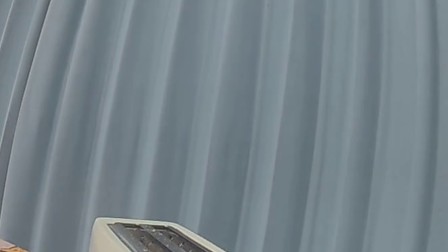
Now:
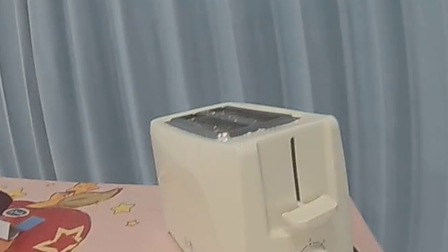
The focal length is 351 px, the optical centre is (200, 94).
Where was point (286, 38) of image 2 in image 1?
[256, 171]
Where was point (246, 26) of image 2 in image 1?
[223, 150]
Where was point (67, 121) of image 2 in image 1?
[28, 181]
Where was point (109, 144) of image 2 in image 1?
[59, 217]
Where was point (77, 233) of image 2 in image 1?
out of view
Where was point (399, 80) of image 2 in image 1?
[353, 239]
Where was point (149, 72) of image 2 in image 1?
[120, 163]
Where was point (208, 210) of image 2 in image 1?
out of view
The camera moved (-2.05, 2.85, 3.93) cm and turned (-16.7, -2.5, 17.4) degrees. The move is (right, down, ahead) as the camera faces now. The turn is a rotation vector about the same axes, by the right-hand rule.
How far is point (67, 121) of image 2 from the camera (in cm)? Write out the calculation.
Match in image 1: (28, 181)
Lens distortion: too large to triangulate
Estimated depth ≈ 132.3 cm
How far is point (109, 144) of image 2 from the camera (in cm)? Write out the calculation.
Match in image 1: (59, 217)
Lens distortion: too large to triangulate
Estimated depth ≈ 128.3 cm
